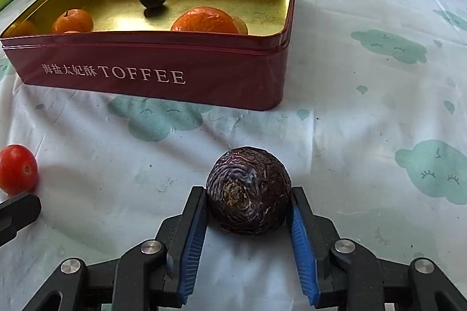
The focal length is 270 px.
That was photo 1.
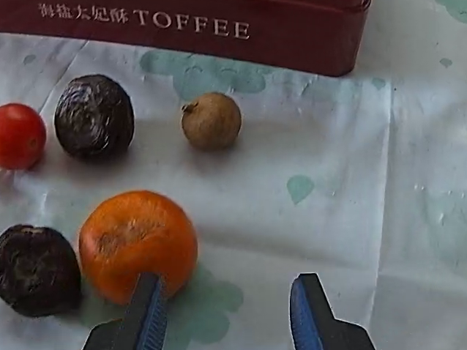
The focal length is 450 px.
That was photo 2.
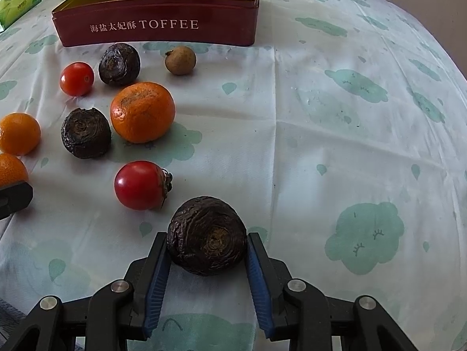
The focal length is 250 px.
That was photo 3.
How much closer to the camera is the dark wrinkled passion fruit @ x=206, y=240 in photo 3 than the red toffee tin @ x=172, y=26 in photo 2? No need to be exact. 5 inches
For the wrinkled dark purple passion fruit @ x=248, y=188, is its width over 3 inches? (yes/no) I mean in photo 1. no
